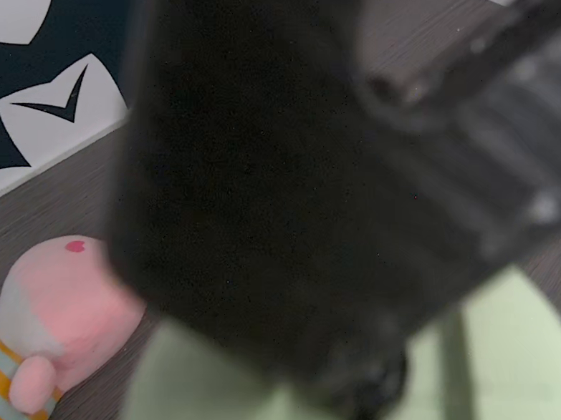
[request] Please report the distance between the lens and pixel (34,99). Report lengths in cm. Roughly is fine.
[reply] 54
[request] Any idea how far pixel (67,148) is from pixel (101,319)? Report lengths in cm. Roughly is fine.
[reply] 29
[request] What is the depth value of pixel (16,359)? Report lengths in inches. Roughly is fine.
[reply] 14
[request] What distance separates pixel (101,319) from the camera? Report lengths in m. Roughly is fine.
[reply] 0.37
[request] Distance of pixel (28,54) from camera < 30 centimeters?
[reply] No
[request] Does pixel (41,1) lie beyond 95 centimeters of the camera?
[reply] No
